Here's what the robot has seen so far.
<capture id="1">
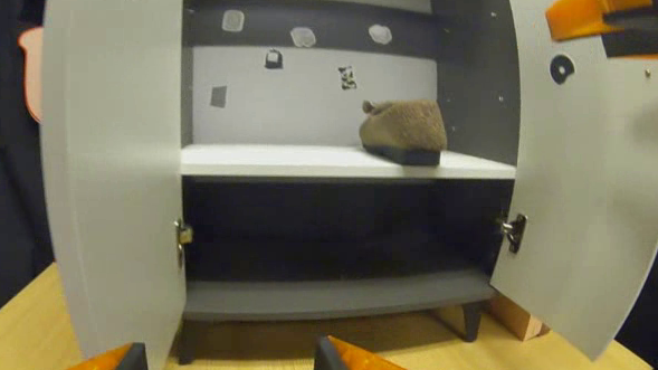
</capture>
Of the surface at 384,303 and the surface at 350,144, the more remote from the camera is the surface at 350,144.
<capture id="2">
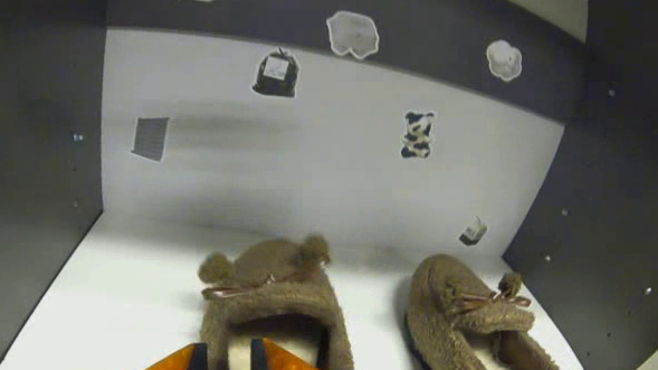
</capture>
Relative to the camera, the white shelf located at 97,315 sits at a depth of 0.20 m.
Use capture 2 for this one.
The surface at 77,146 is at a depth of 0.23 m.
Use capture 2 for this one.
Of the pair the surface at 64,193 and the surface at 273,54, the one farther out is the surface at 273,54.
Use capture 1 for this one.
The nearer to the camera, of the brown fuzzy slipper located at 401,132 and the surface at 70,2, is the surface at 70,2.
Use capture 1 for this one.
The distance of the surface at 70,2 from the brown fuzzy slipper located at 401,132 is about 0.40 m.
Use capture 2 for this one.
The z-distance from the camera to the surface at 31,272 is 0.17 m.
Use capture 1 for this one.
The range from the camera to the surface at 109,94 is 0.16 m.
